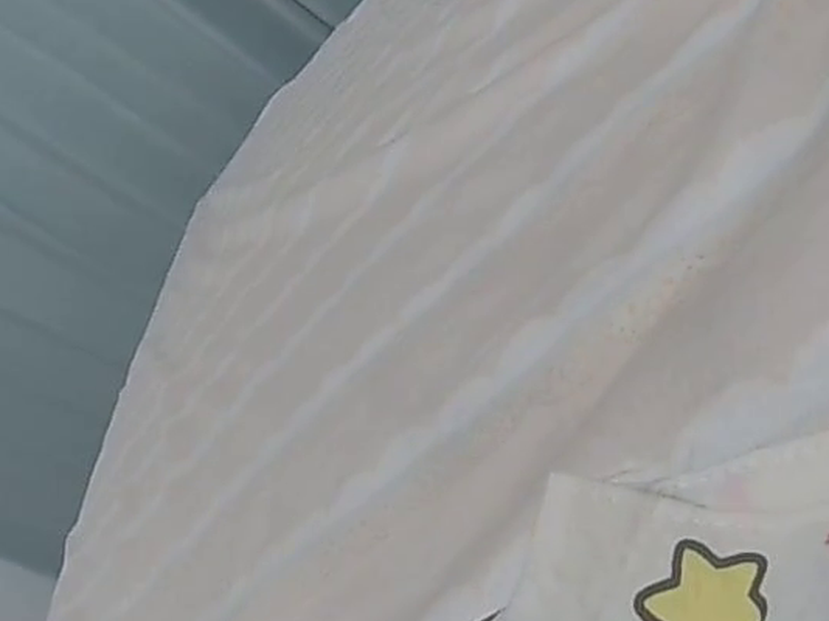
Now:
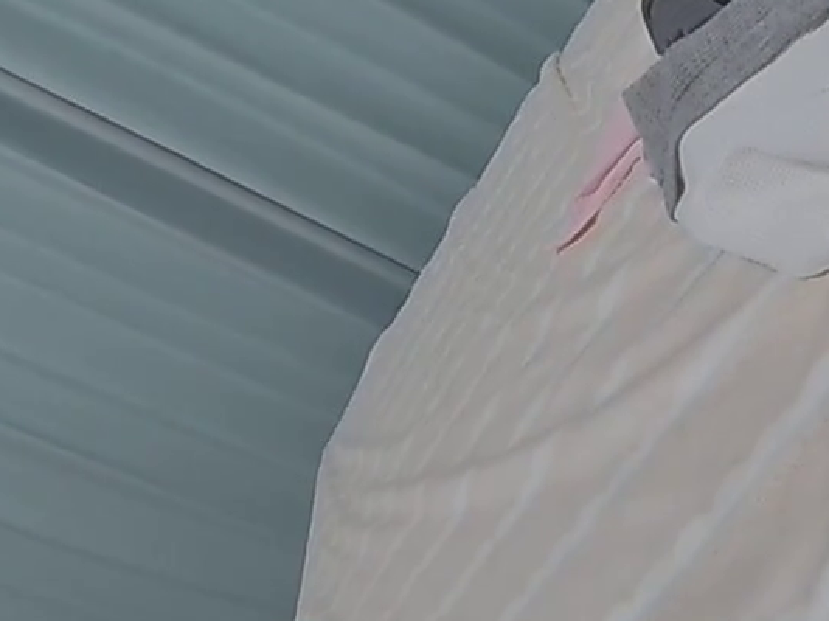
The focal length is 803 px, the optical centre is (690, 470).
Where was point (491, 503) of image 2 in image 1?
[334, 213]
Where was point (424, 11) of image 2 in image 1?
out of view
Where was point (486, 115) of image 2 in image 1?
out of view
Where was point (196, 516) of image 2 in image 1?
[57, 260]
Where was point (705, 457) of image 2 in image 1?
[560, 128]
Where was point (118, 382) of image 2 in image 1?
out of view
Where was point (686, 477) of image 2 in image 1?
[535, 151]
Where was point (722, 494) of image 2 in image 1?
[567, 159]
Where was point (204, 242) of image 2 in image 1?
out of view
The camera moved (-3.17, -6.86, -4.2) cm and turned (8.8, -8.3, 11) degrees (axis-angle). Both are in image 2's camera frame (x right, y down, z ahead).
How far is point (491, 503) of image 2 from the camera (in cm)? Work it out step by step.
Same point in image 1: (334, 213)
Lens distortion: too large to triangulate
Estimated depth ≈ 54.3 cm
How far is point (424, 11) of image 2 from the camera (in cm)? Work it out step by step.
Same point in image 1: out of view, so can't triangulate
Estimated depth ≈ 122.2 cm
